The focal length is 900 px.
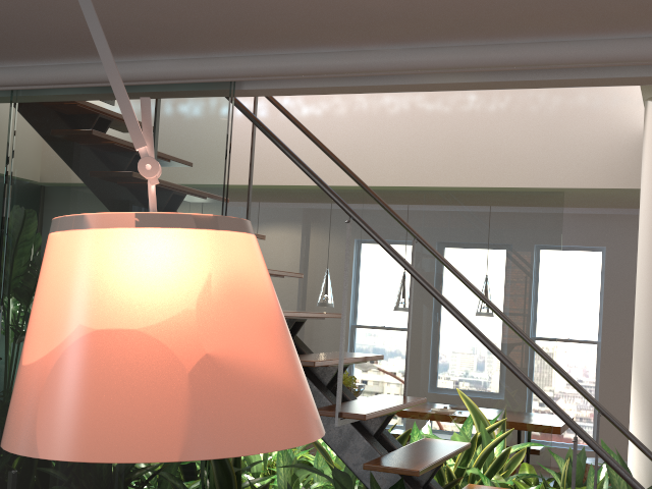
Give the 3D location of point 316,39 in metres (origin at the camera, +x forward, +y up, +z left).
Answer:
(2.75, 0.62, 0.03)

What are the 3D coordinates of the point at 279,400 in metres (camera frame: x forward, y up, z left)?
(0.92, -0.16, 0.05)

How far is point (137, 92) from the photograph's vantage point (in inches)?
127

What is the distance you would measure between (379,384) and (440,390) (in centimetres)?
38

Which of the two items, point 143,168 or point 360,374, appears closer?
point 143,168

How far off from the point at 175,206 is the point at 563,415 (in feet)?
4.79

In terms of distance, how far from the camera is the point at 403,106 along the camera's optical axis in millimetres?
5306

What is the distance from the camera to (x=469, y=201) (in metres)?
5.26

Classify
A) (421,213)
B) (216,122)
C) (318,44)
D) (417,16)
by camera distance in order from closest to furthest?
(417,16)
(318,44)
(216,122)
(421,213)

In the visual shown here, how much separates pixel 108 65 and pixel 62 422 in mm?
406

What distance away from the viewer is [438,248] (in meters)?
5.31

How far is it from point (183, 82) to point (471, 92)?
2.45 meters

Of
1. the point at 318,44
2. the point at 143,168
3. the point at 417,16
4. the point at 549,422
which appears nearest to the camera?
the point at 143,168

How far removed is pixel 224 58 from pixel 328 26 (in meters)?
0.50

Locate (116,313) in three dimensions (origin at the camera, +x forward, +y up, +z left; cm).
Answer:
(88, -7, 20)

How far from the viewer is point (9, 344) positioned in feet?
10.9

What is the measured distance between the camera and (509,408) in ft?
16.6

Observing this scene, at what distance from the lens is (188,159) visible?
10.2ft

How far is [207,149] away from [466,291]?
8.29 feet

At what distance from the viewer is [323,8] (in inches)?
96.9

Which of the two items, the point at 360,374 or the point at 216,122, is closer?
the point at 216,122

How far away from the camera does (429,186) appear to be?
5.22m

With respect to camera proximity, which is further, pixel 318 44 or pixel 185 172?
pixel 185 172
